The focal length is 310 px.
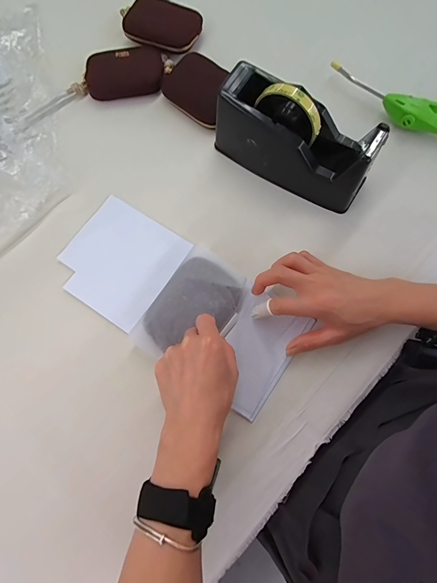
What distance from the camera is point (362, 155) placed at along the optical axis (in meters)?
0.320

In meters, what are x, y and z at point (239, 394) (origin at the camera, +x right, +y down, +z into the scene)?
(0.024, 0.118, 0.351)

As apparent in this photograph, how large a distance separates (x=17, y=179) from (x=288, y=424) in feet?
1.555

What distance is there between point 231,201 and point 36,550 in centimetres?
46.6

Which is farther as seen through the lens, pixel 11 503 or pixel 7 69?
pixel 7 69

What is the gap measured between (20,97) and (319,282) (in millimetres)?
521

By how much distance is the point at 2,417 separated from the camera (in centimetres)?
36.3

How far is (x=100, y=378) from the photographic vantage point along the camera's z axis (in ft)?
1.330

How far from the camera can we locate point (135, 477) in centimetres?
37.1

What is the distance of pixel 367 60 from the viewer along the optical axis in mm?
600

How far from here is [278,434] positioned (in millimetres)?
349

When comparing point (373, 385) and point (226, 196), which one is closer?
point (373, 385)

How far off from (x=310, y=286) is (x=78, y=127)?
1.307ft

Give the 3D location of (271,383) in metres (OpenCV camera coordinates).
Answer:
(0.062, 0.106, 0.353)

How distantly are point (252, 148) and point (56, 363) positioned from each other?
0.374m

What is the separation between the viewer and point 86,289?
39.3 cm

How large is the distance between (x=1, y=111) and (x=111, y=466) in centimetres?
53.1

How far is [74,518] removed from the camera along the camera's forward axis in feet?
1.140

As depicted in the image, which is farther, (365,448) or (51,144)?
(51,144)

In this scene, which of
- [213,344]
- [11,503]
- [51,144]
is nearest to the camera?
[213,344]

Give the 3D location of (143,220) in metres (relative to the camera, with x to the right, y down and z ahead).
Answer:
(-0.103, -0.097, 0.419)

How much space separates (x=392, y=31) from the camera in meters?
0.522

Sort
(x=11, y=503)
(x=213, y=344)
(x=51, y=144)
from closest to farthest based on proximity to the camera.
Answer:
(x=213, y=344) < (x=11, y=503) < (x=51, y=144)
